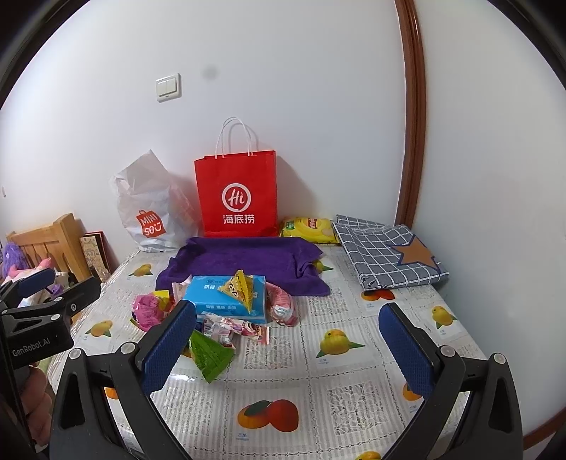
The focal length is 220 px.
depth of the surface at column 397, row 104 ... 21.8 in.
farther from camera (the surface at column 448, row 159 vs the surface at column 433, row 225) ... The surface at column 433, row 225.
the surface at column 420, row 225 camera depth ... 25.9 in.
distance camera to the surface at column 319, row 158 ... 25.7 in.
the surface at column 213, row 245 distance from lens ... 24.7 in.
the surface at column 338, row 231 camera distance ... 24.4 in.
